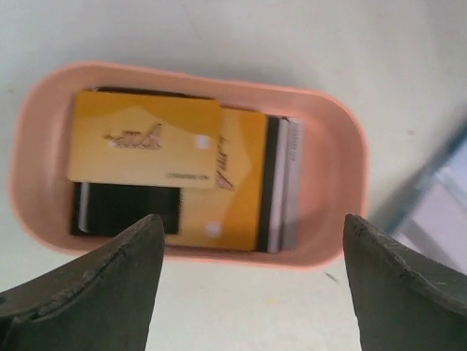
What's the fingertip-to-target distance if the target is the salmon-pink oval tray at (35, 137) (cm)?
About 15.0 centimetres.
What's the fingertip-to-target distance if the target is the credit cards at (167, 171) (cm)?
About 10.6 centimetres.
